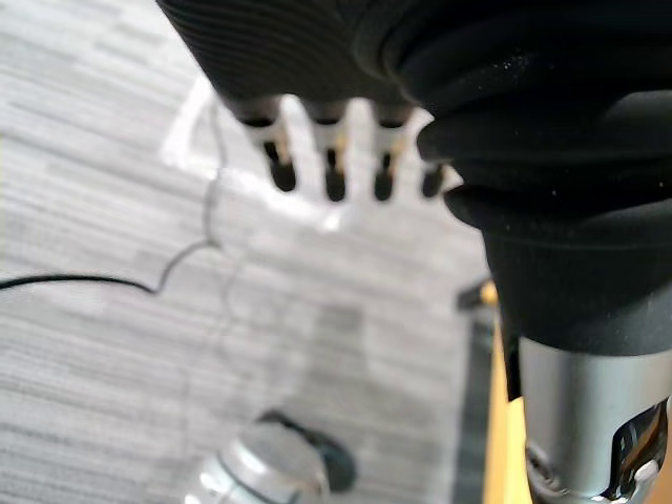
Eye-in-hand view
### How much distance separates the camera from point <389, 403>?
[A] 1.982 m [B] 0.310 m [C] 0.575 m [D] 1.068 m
C

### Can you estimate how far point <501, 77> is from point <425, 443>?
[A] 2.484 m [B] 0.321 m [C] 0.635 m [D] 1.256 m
C

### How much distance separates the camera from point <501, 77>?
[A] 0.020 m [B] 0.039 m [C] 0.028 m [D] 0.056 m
D

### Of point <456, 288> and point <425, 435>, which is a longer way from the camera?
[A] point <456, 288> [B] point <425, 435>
A

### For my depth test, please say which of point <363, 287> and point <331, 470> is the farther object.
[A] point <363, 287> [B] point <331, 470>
A

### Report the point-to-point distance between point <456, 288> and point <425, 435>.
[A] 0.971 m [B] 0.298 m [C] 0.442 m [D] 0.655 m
B

